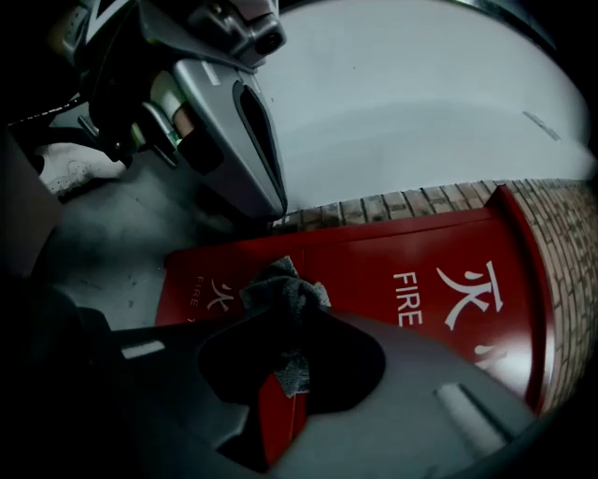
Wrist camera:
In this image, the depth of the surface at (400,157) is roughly 0.261 meters.
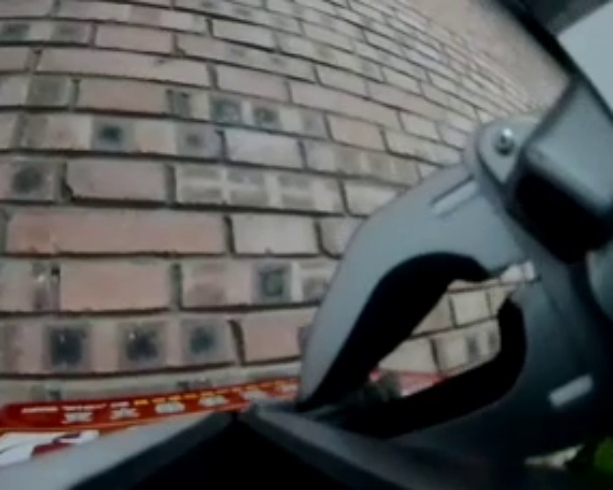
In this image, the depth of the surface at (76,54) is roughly 0.325 meters.
